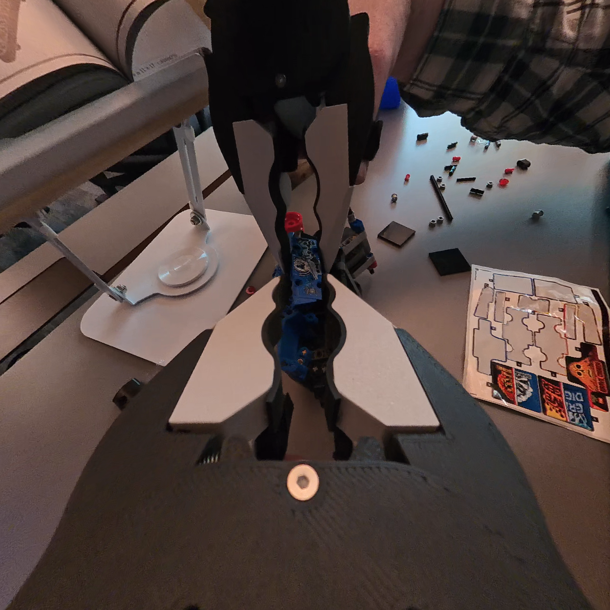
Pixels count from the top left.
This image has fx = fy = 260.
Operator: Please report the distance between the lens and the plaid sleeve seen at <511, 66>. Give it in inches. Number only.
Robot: 7.4
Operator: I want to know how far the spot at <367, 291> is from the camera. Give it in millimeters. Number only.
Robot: 272
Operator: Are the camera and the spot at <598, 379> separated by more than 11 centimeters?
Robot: yes
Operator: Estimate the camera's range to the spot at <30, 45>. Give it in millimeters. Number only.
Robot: 126
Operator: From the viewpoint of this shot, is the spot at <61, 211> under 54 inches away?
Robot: no
